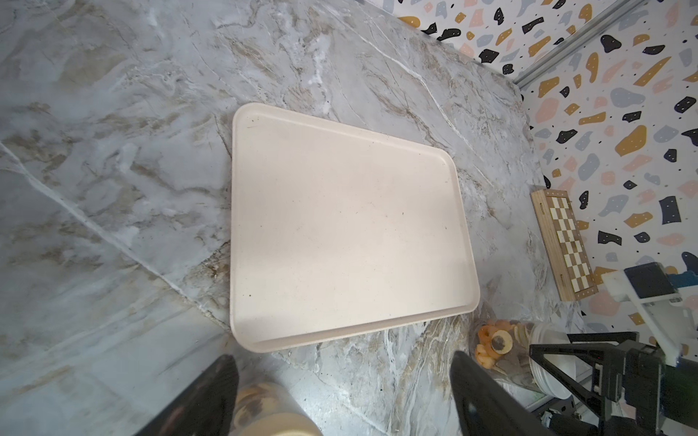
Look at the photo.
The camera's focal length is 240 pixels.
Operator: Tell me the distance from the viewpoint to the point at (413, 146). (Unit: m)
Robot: 0.422 metres
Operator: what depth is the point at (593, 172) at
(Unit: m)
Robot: 0.605 metres
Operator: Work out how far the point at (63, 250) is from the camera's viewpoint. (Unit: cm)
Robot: 20.3 centimetres
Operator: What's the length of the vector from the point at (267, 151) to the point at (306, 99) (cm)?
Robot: 10.7 centimetres
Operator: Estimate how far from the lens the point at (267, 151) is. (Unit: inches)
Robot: 11.8 inches
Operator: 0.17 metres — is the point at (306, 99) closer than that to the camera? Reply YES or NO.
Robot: NO
